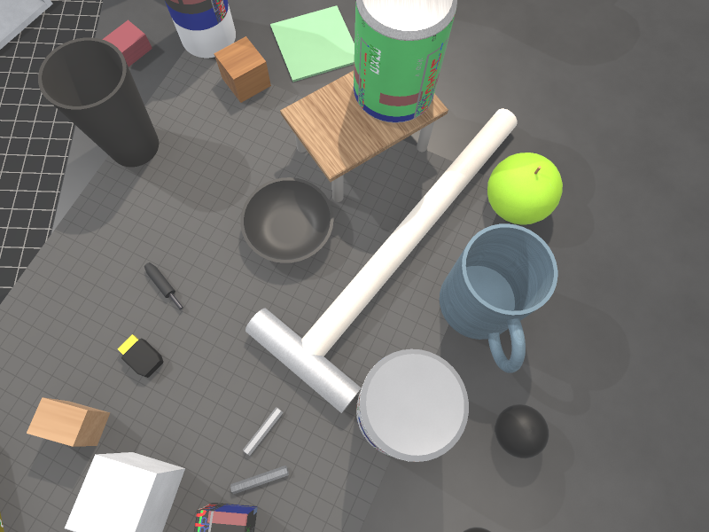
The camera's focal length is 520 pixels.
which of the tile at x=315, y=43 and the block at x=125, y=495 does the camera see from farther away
the tile

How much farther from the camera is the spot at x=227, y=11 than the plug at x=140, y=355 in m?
0.086m

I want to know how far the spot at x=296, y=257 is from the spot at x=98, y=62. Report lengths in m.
0.243m

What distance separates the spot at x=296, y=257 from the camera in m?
0.480m

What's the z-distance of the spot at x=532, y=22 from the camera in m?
0.591m

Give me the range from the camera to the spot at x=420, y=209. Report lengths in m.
0.488m

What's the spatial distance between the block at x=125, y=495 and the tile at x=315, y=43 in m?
0.470m

